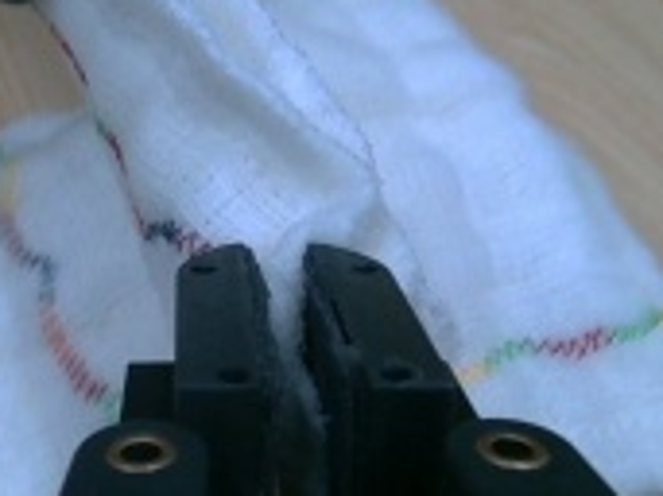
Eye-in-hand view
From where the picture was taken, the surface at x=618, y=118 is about 23 cm away.
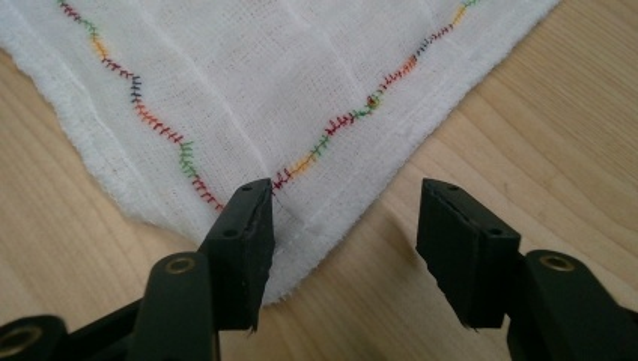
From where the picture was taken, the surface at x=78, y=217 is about 11 cm away.
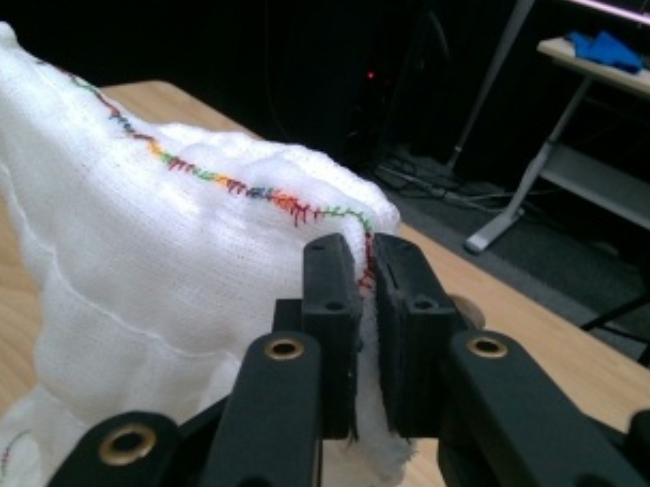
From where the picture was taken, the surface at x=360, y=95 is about 163 cm away.
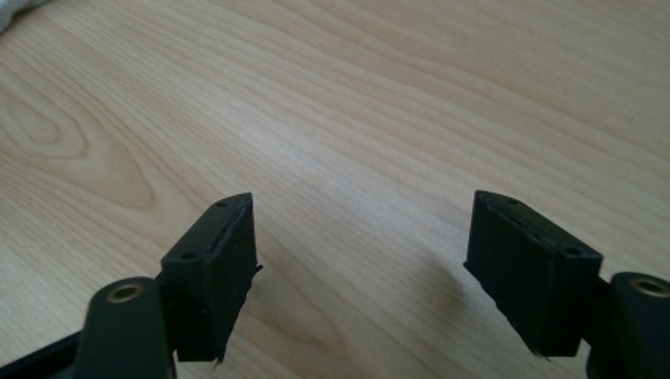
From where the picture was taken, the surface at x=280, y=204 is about 12 cm away.
